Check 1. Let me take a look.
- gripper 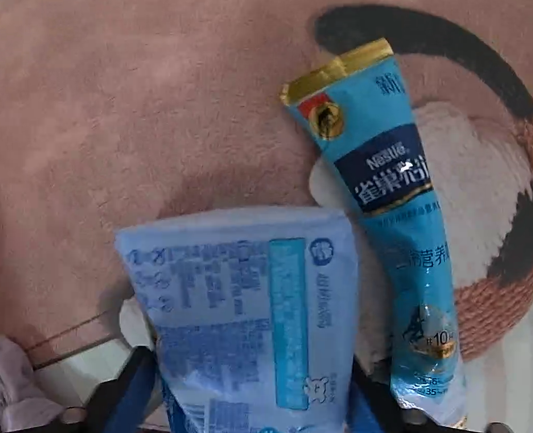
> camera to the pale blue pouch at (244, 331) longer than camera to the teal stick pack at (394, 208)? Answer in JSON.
{"value": false}
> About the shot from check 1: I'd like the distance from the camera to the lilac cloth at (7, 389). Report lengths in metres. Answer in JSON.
{"value_m": 0.108}
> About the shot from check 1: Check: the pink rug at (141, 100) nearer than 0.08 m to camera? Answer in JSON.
{"value": false}
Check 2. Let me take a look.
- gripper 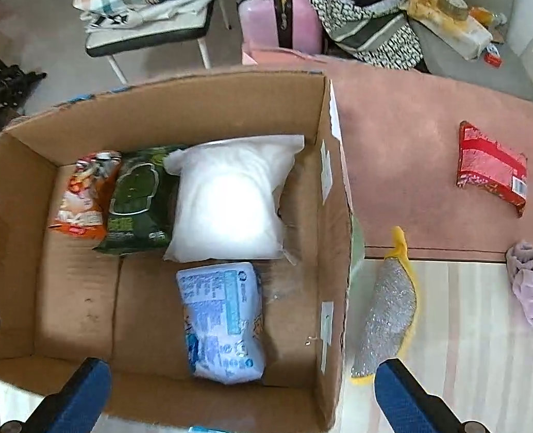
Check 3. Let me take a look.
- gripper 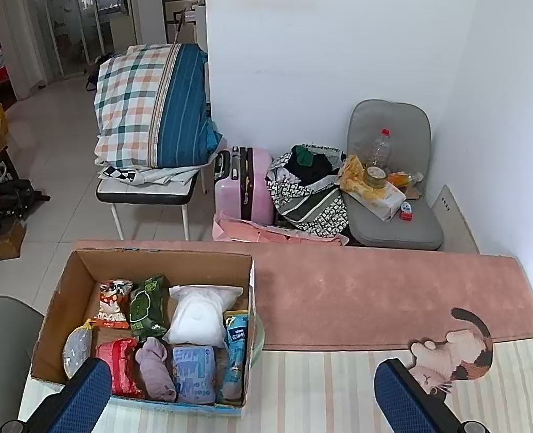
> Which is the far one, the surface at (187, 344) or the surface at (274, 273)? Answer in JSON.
{"value": "surface at (274, 273)"}
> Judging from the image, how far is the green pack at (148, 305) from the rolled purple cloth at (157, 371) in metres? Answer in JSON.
{"value_m": 0.120}
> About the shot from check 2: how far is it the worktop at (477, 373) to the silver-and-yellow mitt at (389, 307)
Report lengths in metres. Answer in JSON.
{"value_m": 0.150}
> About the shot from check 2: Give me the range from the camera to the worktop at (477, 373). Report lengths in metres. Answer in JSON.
{"value_m": 0.257}
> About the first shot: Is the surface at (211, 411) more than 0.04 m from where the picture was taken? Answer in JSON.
{"value": true}
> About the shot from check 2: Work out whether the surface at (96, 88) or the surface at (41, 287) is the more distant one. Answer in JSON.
{"value": "surface at (96, 88)"}
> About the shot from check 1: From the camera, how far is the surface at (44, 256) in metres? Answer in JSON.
{"value_m": 0.132}
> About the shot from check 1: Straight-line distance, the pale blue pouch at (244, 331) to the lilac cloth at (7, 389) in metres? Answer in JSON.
{"value_m": 0.148}
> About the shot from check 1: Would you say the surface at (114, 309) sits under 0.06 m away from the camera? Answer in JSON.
{"value": false}
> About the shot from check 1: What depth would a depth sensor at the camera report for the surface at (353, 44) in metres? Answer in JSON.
{"value_m": 0.128}
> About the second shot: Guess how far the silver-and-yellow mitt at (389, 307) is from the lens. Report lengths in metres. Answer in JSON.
{"value_m": 0.257}
